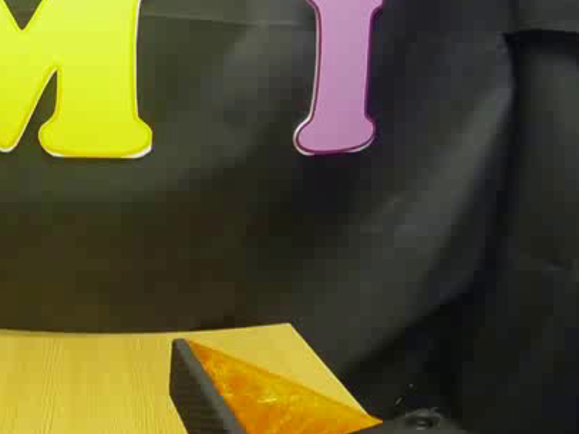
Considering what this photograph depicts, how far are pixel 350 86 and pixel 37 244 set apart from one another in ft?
1.791

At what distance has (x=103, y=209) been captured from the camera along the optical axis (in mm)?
589

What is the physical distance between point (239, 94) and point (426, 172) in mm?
408

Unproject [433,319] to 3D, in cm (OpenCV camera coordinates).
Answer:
(36.4, 27.0, 102.5)

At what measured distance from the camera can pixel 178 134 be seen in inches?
23.61

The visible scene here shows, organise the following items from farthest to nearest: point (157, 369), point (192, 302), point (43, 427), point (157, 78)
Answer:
point (192, 302)
point (157, 369)
point (157, 78)
point (43, 427)

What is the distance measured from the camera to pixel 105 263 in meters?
0.632

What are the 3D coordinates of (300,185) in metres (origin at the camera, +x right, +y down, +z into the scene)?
(0.018, -0.054, 0.721)

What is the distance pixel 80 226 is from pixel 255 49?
38.0cm

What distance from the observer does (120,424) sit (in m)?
0.512

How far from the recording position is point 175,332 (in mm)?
748

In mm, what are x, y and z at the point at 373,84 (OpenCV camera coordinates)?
(152, -228, 720)

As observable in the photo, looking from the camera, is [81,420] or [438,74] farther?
[438,74]

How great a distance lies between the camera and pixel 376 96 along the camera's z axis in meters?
0.729

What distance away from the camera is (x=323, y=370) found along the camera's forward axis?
71.3cm

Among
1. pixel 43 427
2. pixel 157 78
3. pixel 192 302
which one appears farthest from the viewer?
pixel 192 302

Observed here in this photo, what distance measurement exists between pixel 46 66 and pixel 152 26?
15.7cm

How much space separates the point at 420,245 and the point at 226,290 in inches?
15.75

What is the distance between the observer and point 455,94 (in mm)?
821

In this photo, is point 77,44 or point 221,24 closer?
point 77,44

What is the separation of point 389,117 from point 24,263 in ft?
2.081

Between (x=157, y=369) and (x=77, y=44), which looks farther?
(x=157, y=369)

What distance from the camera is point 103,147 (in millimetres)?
557
